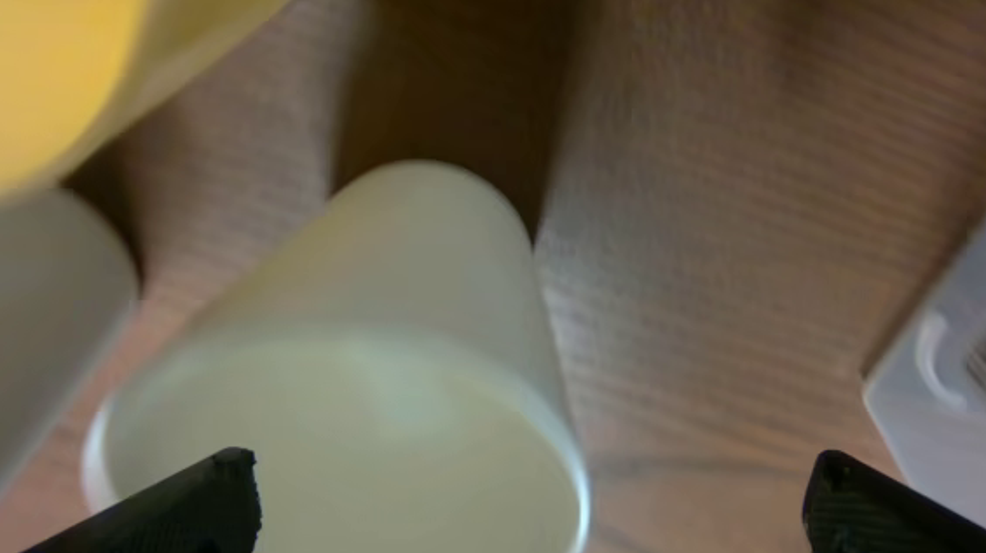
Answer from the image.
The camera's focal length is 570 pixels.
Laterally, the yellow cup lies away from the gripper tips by 4 centimeters left.
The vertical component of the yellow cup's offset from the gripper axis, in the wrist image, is 7 centimeters up.
